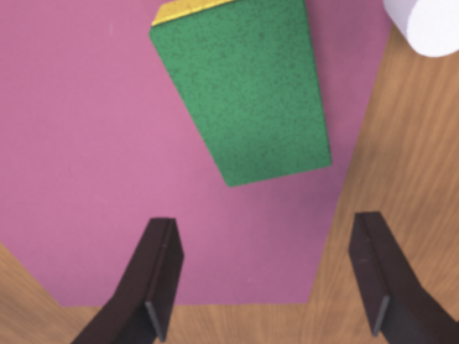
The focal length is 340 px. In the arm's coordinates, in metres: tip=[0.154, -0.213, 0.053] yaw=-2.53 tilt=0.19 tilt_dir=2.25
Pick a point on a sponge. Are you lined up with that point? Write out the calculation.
Sponge: at (248, 74)
Going straight down, the gripper lands at: (259, 89)
Error right in the picture ≈ -0.006 m
Error up in the picture ≈ 0.008 m
Picture right, in the arm's axes = (cos(yaw), sin(yaw)) = (cos(-2.53), sin(-2.53)) = (-0.819, -0.574)
Picture up, in the arm's axes = (-sin(yaw), cos(yaw)) = (0.574, -0.819)
Move = error right · picture right + error up · picture up = -0.006 · (-0.819, -0.574) + 0.008 · (0.574, -0.819) = (0.010, -0.003) m
Target = tip + move = (0.154, -0.213) + (0.010, -0.003) = (0.164, -0.216) m
Length of the move = √(0.010² + (-0.003)²) = 0.010 m
Lined up (within 0.02 m)? 0.010 < 0.02, so yes
